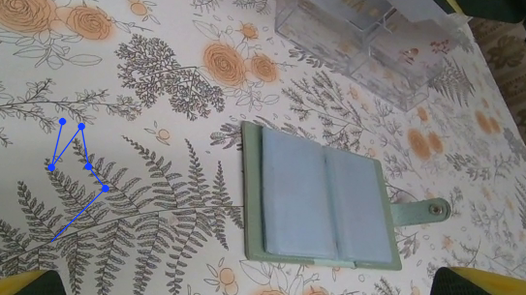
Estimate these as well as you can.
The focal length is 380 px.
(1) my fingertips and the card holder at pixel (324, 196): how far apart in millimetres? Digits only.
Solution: 216
